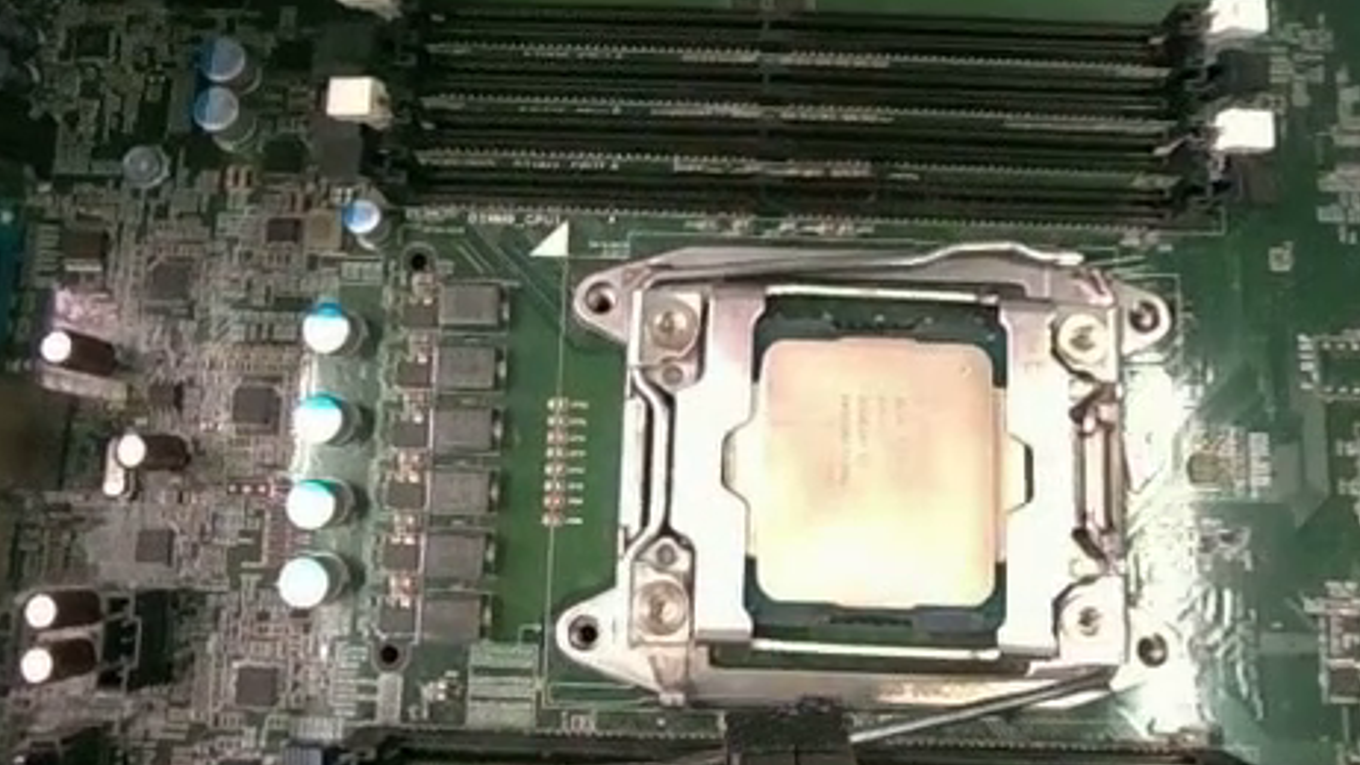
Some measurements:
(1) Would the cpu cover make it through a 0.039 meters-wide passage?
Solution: nope
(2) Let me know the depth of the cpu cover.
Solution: 0.192 meters
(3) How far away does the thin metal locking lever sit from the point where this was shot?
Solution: 0.189 meters
